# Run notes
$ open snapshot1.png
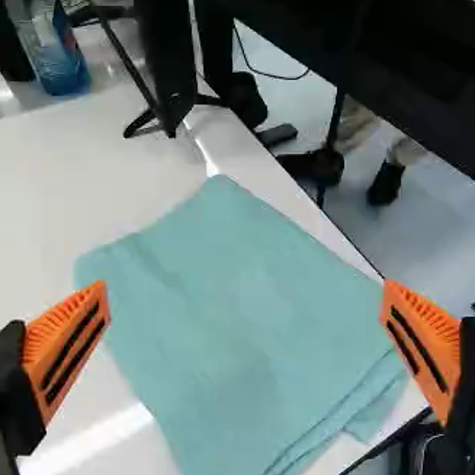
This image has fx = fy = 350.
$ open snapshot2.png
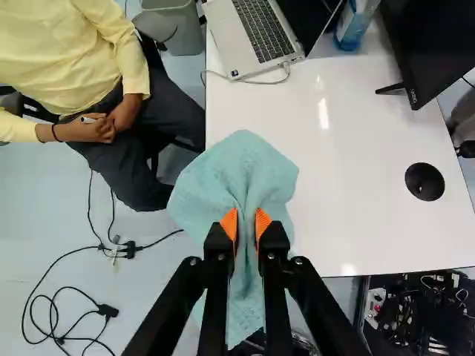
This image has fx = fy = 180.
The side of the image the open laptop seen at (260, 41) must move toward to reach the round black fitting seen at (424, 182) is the right.
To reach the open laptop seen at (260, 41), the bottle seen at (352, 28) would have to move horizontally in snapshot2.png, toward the left.
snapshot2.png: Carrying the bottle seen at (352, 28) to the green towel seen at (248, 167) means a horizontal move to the left in the frame.
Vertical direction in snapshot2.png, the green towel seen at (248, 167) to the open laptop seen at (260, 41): up.
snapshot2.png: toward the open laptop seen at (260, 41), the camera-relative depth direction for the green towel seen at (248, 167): farther
